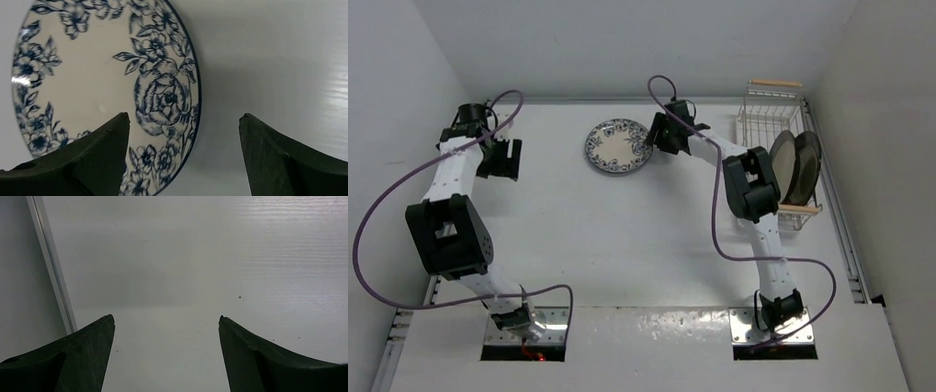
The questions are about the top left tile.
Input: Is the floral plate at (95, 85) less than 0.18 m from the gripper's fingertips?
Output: Yes.
